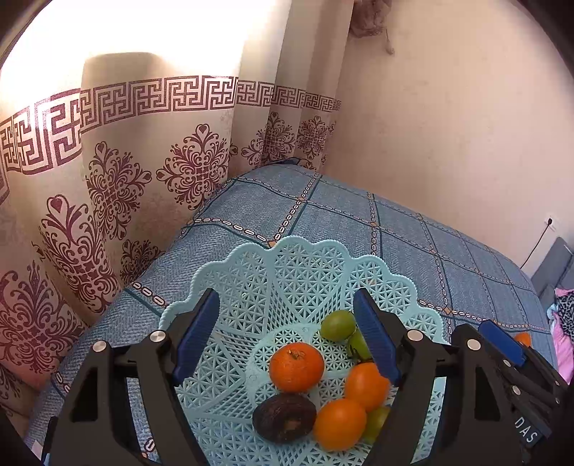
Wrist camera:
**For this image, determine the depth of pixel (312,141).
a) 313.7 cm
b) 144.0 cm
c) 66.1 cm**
c

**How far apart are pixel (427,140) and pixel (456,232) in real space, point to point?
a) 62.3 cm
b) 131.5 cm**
a

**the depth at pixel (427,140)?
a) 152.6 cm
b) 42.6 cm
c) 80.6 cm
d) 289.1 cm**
c

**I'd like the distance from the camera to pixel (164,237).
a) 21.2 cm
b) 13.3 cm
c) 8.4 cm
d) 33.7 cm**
d

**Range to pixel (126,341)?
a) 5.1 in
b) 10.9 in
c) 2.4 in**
a

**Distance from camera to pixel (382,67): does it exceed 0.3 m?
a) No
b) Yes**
b

